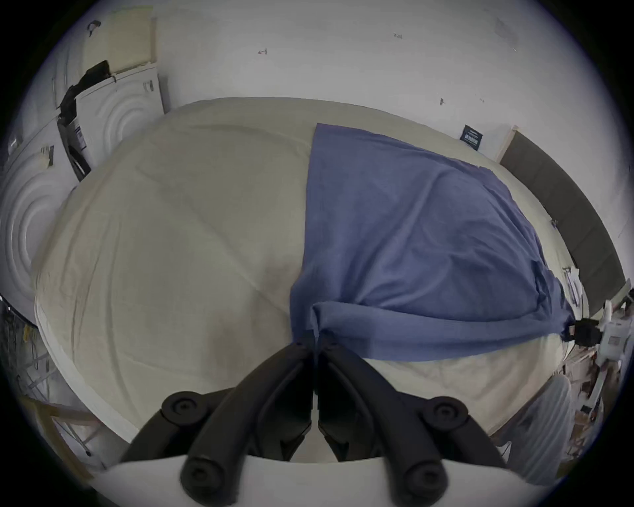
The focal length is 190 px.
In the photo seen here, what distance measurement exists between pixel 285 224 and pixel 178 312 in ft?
0.426

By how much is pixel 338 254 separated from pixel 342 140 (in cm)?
25.8

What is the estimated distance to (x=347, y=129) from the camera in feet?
1.139

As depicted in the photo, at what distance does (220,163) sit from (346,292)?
257 mm

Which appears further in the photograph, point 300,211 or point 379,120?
point 379,120

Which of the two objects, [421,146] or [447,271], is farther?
[421,146]

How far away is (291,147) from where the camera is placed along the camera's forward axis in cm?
28.3

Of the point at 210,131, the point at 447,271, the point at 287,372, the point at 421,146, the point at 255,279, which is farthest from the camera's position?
the point at 421,146

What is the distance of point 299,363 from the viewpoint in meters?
0.076

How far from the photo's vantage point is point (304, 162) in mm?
255

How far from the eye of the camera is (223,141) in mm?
289

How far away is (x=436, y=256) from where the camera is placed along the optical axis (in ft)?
0.611

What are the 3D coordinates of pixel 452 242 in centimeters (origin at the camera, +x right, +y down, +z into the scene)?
(17.5, -1.6, 20.3)

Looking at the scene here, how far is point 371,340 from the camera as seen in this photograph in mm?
139

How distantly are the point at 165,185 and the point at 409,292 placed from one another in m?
0.345

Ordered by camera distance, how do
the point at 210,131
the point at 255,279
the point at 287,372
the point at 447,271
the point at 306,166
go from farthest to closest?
the point at 210,131, the point at 306,166, the point at 447,271, the point at 255,279, the point at 287,372

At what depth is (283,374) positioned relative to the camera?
6.7cm

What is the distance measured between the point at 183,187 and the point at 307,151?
0.199 meters

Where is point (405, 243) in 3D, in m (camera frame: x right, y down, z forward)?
(0.098, -0.012, 0.192)

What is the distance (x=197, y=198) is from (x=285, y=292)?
0.161 m

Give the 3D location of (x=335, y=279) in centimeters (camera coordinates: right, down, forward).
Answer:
(1.6, 2.2, 16.4)

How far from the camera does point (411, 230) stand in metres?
0.204

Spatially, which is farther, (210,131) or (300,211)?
(210,131)
